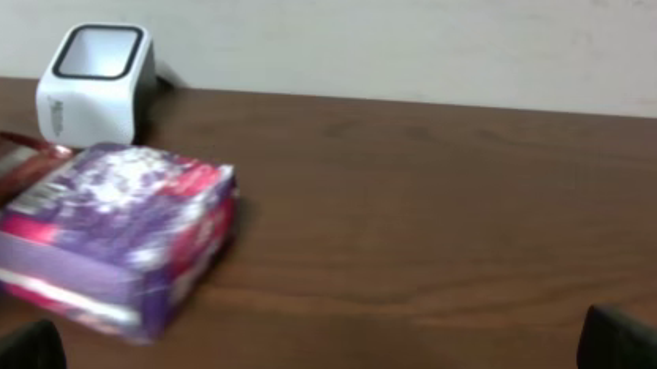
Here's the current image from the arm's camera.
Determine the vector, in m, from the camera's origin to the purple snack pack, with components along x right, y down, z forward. [-0.114, 0.037, 0.280]
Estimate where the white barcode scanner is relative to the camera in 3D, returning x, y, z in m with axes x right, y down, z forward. [-0.191, -0.080, 0.455]
